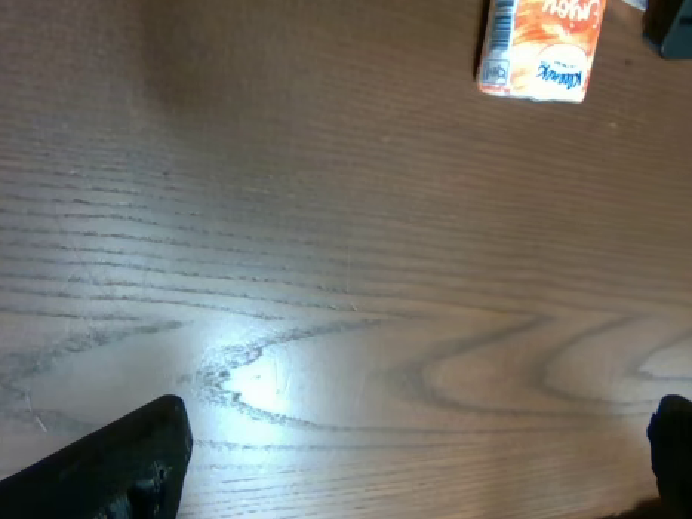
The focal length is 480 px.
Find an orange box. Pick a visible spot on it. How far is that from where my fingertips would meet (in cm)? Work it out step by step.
Where the fingertips would meet: pixel (409, 423), depth ≈ 9.5 cm
Orange box: pixel (546, 17), depth ≈ 22.0 cm
Ahead = object depth - fingertip depth = 22.0 - 9.5 = 12.5 cm
Right of the fingertips ≈ 6.1 cm
Down from the fingertips ≈ -14.3 cm
Total distance = sqrt(ahead^2 + right^2 + down^2) = sqrt(12.5^2 + 6.1^2 + (-14.3)^2) = 19.9 cm
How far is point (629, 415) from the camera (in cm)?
40.6
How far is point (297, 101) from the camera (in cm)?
22.1
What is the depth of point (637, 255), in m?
0.35
